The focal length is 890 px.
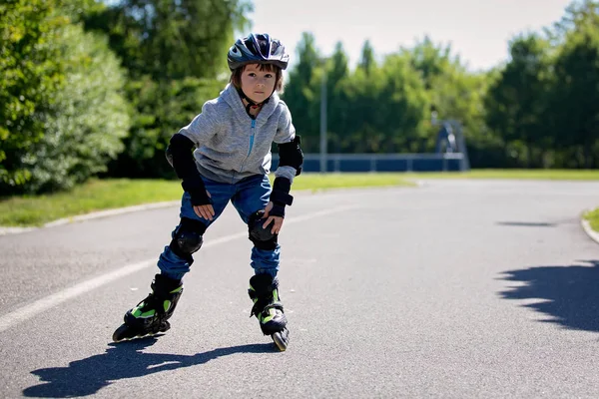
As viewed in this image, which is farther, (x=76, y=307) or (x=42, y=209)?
(x=42, y=209)

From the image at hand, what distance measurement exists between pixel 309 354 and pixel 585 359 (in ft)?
4.70

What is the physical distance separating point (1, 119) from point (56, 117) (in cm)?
436

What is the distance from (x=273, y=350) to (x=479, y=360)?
1.09m

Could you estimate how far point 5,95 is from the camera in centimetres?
1319

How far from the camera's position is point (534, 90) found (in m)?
66.3

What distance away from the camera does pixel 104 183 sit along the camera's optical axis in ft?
72.5

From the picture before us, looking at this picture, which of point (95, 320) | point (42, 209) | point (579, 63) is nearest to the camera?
point (95, 320)

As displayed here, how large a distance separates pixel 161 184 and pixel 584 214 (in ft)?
37.2

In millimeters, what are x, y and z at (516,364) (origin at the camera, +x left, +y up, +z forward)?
(-1102, -838, 4523)

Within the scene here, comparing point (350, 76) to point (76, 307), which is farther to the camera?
point (350, 76)

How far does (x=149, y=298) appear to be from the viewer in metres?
4.97

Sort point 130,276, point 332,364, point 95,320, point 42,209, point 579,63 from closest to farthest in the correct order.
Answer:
point 332,364 < point 95,320 < point 130,276 < point 42,209 < point 579,63

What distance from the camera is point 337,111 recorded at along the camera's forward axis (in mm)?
66625

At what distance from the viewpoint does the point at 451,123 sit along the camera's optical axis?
57.1 metres

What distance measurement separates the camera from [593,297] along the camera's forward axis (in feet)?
22.4

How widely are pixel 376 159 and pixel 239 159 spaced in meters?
48.0

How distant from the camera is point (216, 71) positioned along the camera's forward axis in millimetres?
32562

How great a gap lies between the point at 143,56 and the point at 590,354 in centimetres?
2822

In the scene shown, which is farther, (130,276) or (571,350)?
(130,276)

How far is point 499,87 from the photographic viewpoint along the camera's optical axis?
6762 centimetres

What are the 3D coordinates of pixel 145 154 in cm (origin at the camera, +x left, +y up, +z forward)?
(460, 135, 2656)

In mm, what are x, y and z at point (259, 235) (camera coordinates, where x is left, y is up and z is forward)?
(221, -199, 4875)
